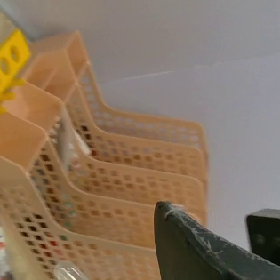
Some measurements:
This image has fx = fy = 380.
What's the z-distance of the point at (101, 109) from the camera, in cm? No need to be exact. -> 78 cm.
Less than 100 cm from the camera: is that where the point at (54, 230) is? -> Yes.
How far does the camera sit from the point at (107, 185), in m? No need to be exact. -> 0.71 m.
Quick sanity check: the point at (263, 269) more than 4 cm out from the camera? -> Yes.
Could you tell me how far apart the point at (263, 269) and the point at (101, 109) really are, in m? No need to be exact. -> 0.71 m.
